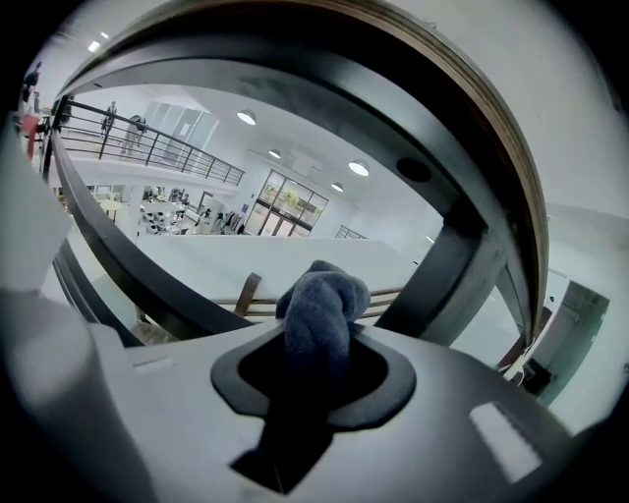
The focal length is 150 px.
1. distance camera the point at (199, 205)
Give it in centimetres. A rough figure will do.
696 cm
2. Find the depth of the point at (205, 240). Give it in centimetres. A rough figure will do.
154 cm
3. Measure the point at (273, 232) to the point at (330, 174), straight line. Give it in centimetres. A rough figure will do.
417 cm
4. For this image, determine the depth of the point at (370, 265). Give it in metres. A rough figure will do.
1.66 m
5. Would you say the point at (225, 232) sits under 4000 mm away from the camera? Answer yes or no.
no
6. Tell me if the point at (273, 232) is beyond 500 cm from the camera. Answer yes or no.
yes
